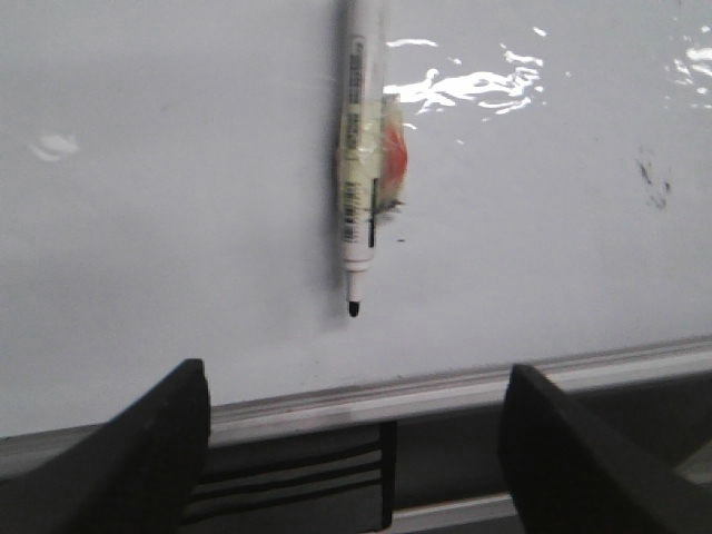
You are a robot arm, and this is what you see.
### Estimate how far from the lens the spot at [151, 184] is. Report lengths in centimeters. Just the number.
22.3

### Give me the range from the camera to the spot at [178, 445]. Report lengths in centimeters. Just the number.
9.8

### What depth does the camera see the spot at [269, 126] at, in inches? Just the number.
8.7

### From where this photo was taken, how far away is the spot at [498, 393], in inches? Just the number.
10.3

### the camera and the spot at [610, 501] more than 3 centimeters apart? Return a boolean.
true

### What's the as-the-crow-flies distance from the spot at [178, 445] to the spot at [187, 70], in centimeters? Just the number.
15.9

